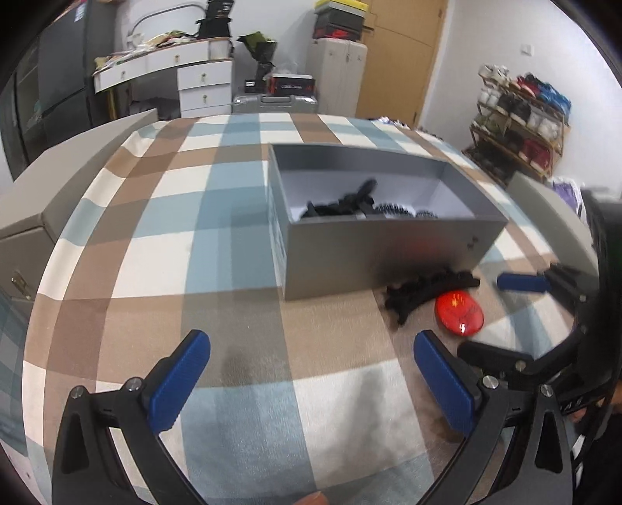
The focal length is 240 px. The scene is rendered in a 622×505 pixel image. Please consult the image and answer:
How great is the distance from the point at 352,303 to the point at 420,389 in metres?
0.07

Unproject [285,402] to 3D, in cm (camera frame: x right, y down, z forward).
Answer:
(-1.3, 7.2, 11.0)

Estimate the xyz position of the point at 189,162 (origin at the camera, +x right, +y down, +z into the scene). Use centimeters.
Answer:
(-16.0, -13.5, 26.4)

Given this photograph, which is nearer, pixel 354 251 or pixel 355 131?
pixel 354 251

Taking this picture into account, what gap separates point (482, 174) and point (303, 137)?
0.39 m

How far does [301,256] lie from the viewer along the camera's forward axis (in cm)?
12.0

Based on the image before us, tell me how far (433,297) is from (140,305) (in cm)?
21.1

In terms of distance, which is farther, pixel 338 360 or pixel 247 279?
pixel 247 279

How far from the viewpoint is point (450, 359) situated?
0.08 meters

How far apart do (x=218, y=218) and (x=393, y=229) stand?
148mm

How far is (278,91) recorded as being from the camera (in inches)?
40.74

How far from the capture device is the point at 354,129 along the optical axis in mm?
419

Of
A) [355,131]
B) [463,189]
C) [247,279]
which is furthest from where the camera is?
[355,131]

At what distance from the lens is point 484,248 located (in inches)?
6.57

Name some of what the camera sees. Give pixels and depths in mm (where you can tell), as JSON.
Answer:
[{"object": "grey box lid", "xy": [51, 194]}, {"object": "grey open box", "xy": [373, 249], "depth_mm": 130}, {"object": "round red badge", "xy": [458, 313], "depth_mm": 149}]

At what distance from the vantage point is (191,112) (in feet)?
3.79

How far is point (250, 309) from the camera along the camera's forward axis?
14.4cm

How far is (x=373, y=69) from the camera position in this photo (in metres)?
1.49
